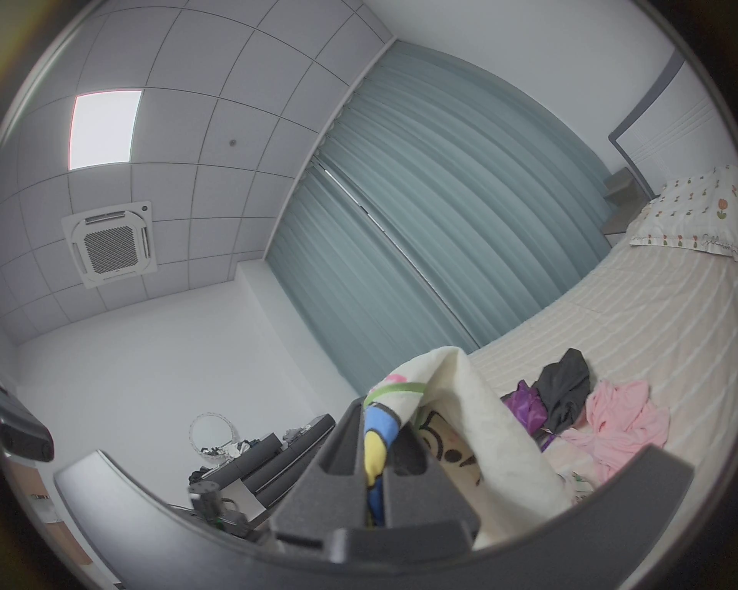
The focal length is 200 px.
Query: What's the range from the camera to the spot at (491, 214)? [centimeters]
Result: 121.2 cm
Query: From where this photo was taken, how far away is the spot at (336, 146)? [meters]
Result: 1.762 m
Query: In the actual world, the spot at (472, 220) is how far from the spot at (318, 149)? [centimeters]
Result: 180.3 cm
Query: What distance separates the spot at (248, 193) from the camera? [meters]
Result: 1.838 m
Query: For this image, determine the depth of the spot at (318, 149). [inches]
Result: 74.3 in
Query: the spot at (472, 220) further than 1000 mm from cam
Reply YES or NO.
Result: YES
